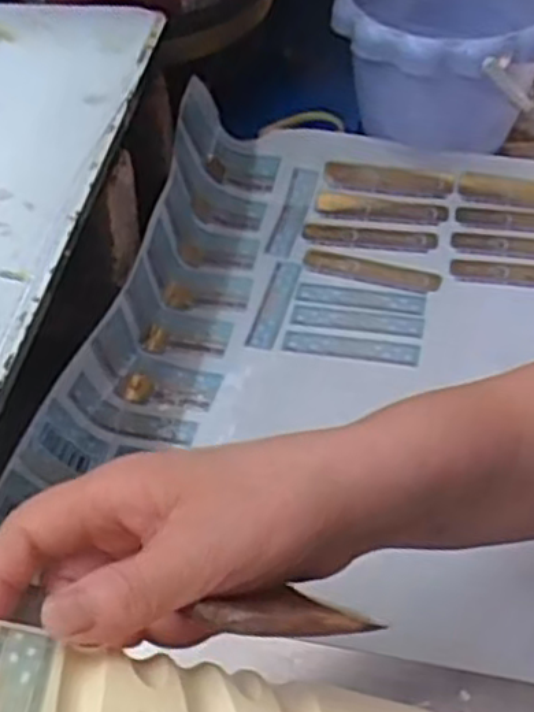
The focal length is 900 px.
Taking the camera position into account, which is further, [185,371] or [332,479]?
[185,371]

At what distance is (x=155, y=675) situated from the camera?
28.3cm

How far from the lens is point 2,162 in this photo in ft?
1.583

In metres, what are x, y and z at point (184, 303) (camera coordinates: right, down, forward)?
(-0.054, -0.033, 0.596)

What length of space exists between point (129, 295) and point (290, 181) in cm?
18.8

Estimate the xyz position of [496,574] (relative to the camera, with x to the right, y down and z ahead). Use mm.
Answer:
(115, 110, 446)

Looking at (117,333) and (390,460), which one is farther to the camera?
(117,333)

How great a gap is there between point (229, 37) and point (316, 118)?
0.284 feet

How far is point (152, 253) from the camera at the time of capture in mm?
588

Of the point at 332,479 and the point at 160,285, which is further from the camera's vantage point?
the point at 160,285

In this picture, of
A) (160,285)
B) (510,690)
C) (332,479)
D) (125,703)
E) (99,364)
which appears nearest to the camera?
(125,703)

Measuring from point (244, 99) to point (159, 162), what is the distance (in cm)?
16.2

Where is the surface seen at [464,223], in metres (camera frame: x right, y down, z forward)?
(0.139, -0.091, 0.653)

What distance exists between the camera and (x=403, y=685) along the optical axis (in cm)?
41.8

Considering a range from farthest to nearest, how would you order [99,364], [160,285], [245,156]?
[245,156]
[160,285]
[99,364]

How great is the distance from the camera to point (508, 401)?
0.353 metres

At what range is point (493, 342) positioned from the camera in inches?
22.52

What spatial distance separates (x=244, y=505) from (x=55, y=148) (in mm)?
272

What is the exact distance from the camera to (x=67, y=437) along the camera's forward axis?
0.501m

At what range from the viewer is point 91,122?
50.4 cm

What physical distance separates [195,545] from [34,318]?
16.9 centimetres

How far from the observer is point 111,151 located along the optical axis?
49.9 cm

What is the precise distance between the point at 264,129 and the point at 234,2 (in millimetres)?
89
